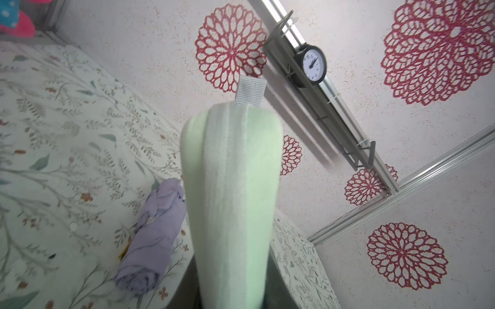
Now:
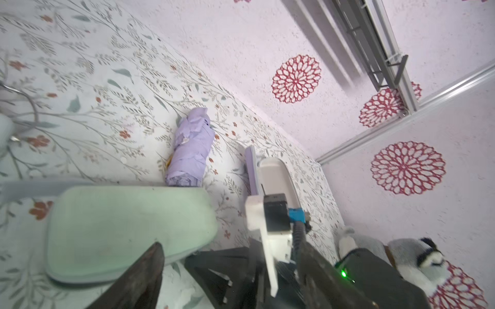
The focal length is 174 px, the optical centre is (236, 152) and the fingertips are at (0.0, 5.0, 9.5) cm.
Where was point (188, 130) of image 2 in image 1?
[155, 207]
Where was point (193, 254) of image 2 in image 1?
out of view
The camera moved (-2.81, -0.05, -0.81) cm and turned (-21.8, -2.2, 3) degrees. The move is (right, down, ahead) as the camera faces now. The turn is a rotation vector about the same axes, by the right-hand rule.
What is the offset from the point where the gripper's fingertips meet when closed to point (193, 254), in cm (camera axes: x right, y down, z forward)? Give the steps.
Match in image 1: out of view, so can't triangulate
Depth by eye: about 21.7 cm
Right of the camera: about -5.3 cm
Down from the camera: about 11.9 cm
Offset = (right, down, depth) - fingertips = (-5.3, 11.9, 21.7) - (0.0, 5.0, 9.5) = (-5.3, 6.9, 12.2) cm
Between the fingers? no
